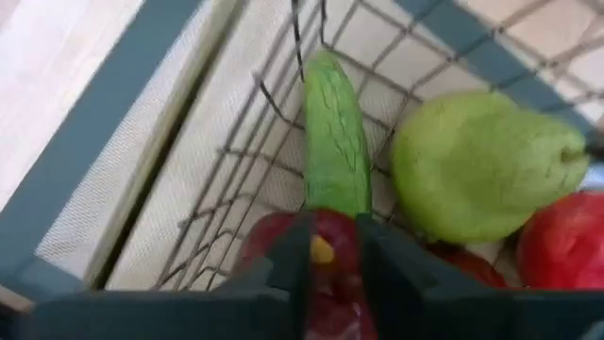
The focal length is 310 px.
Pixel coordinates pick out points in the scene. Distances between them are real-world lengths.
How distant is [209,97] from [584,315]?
0.580 ft

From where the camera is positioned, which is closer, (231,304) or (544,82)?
(231,304)

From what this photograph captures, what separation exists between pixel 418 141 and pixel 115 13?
175 millimetres

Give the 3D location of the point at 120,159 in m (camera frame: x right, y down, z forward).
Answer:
(-0.106, -0.008, 0.174)

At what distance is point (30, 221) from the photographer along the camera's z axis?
17.2cm

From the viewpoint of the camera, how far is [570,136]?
0.111 meters

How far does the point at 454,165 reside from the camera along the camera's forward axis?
0.440 ft

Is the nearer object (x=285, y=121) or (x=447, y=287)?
(x=447, y=287)

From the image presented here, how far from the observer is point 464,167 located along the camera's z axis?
0.429 ft

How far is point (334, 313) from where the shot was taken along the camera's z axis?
0.111 metres

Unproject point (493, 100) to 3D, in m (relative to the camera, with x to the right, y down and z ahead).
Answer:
(0.087, -0.033, 0.140)

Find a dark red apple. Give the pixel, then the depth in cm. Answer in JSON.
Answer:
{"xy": [321, 247], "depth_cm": 11.6}

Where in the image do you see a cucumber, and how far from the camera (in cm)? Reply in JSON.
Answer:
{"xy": [332, 142], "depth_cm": 15.3}

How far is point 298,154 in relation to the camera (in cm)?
18.7

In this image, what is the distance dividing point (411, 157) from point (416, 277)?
0.311 ft

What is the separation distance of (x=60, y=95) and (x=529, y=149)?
22.5 centimetres

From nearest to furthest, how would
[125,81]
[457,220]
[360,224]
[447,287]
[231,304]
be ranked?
[231,304] → [447,287] → [360,224] → [457,220] → [125,81]

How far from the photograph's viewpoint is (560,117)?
8.03 inches

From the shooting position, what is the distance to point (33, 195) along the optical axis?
170 mm
